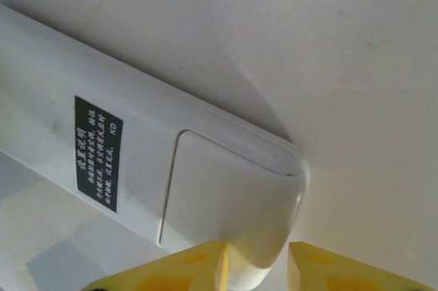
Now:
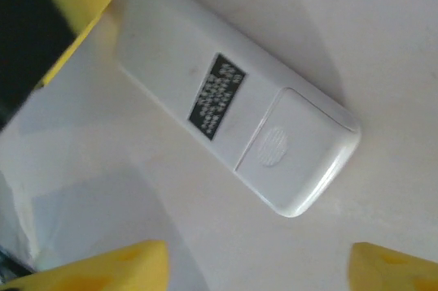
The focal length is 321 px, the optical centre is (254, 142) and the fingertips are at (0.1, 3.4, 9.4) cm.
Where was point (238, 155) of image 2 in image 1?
[155, 226]
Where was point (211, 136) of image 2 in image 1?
[113, 207]
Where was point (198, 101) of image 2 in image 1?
[79, 165]
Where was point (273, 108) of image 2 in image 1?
[173, 162]
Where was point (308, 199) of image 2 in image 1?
[264, 268]
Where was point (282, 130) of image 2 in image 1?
[197, 189]
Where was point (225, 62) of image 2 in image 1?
[91, 108]
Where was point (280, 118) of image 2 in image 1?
[189, 174]
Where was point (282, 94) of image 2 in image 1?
[178, 142]
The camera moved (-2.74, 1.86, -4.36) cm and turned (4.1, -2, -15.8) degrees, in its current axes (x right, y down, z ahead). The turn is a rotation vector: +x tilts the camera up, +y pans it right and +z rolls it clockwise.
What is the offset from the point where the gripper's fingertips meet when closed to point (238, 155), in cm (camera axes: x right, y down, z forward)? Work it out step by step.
Same point in image 1: (155, 226)
Lens distortion: small
Corrected for the turn = (155, 226) rotated by (-4.1, 2, 15.8) degrees = (143, 221)
Parallax in x = 143 - 238 = -95 px
Pixels from centre = 143 - 254 = -111 px
Depth = (focal length * move right - pixels from centre * move ahead) / parallax = (321 * (-2.74) - (-111) * (-4.36)) / (-95) = (-879.54 - 483.96) / (-95) = -1363.5 / (-95) = 14.4 cm
Right of the camera = (x - centre x) * depth / focal length = (238 - 254) * 14.4 / 321 = -0.7 cm
Down from the camera = (y - centre y) * depth / focal length = (155 - 142) * 14.4 / 321 = 0.6 cm
Offset = (right, down, depth) - fingertips = (-0.7, 0.6, 14.4) - (0.1, 3.4, 9.4) = (-0.8, -2.8, 5.0) cm
Between the fingers? no
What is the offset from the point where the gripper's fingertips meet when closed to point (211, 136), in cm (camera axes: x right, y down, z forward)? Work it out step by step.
Same point in image 1: (113, 207)
Lens distortion: small
Corrected for the turn = (113, 207) rotated by (-4.1, 2, 15.8) degrees = (109, 190)
Parallax in x = 109 - 211 = -102 px
Pixels from centre = 109 - 254 = -145 px
Depth = (focal length * move right - pixels from centre * move ahead) / parallax = (321 * (-2.74) - (-145) * (-4.36)) / (-102) = (-879.54 - 632.2) / (-102) = -1511.74 / (-102) = 14.8 cm
Right of the camera = (x - centre x) * depth / focal length = (211 - 254) * 14.8 / 321 = -2.0 cm
Down from the camera = (y - centre y) * depth / focal length = (136 - 142) * 14.8 / 321 = -0.3 cm
Offset = (right, down, depth) - fingertips = (-2.0, -0.3, 14.8) - (0.1, 3.4, 9.4) = (-2.1, -3.7, 5.4) cm
Between the fingers? no
